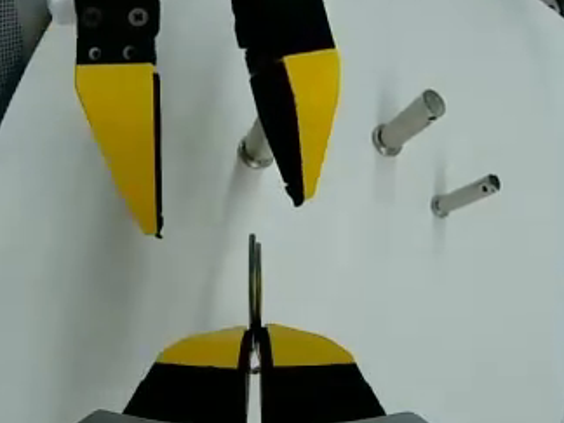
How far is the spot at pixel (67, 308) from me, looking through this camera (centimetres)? 19.0cm
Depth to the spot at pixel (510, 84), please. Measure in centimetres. 35.2cm
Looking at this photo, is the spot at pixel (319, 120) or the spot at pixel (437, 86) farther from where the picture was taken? the spot at pixel (437, 86)
